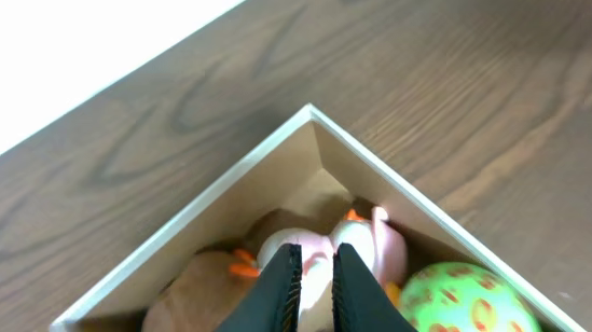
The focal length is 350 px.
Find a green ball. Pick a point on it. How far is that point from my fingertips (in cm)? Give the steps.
Where the fingertips would meet: pixel (307, 262), depth ~ 9.5 cm
Green ball: pixel (457, 299), depth ~ 15.8 cm
Ahead = object depth - fingertip depth = 15.8 - 9.5 = 6.3 cm
Right of the fingertips ~ 6.8 cm
Down from the fingertips ~ 3.9 cm
Straight-line distance = sqrt(ahead**2 + right**2 + down**2) = sqrt(6.3**2 + 6.8**2 + 3.9**2) = 10.1 cm
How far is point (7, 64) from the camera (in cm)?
31.3
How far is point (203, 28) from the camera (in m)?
0.41
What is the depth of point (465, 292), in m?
0.16
